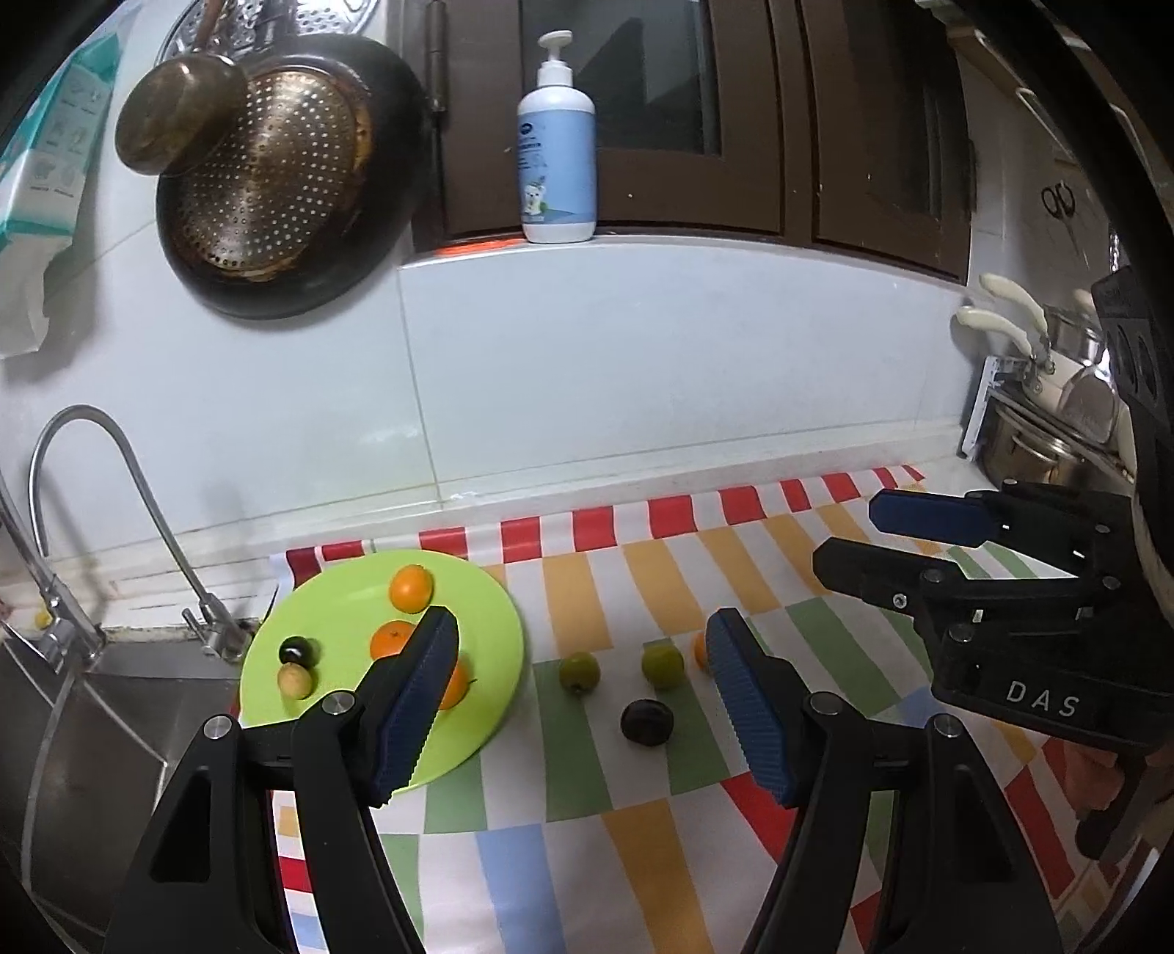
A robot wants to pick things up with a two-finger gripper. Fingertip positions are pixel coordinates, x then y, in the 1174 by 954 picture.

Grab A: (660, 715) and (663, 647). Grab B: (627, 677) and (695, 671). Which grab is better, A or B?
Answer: B

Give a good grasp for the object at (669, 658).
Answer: [[624, 669], [699, 679]]

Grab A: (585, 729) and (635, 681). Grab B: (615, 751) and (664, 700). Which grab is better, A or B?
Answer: B

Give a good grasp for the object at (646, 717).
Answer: [[607, 721], [685, 740]]

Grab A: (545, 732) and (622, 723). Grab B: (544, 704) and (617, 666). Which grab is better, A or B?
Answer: B

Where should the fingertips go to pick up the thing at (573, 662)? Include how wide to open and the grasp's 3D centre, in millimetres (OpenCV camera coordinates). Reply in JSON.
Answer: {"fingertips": [[544, 685], [616, 679]], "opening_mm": 46, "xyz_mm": [-1, 117, 269]}

